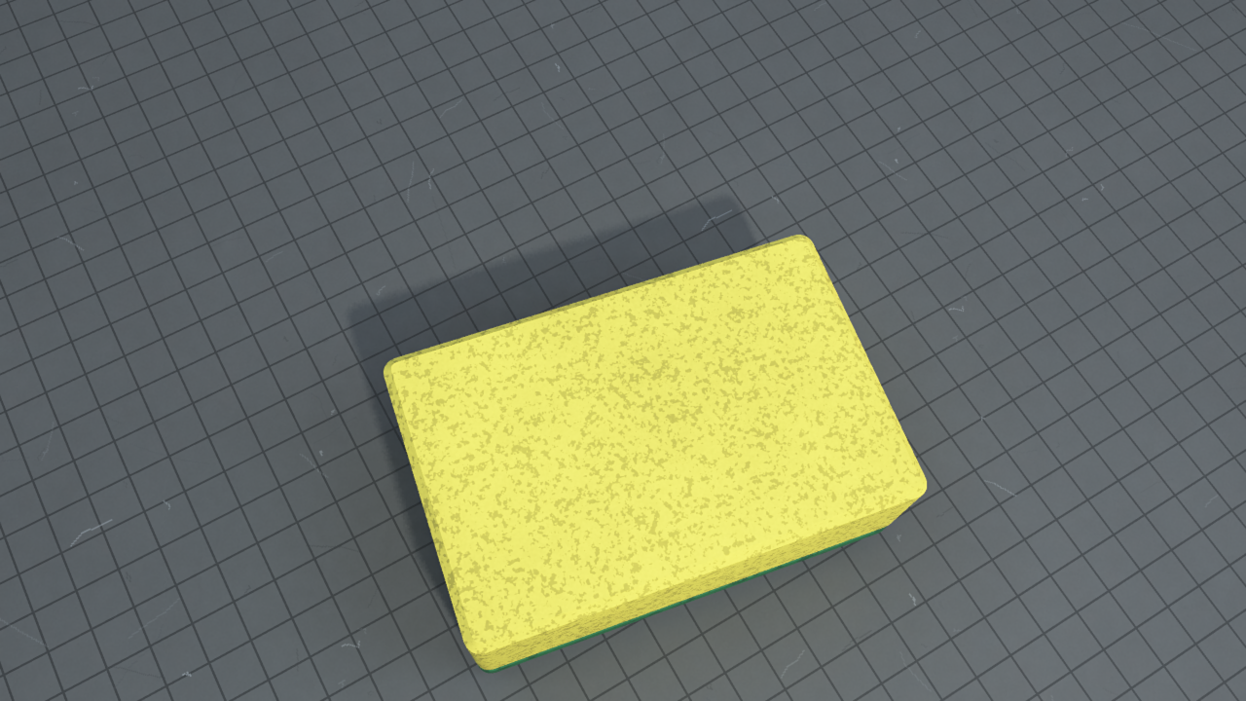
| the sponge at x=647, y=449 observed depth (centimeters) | 24.3 |
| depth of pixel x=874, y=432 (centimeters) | 24.7 |
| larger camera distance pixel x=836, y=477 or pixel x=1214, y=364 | pixel x=1214, y=364 |
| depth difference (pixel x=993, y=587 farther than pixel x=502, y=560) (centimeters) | 4.0 |
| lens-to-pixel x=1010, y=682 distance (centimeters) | 26.3 |
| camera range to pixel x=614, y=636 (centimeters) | 26.4 |
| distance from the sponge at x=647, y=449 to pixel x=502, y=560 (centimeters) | 4.0 |
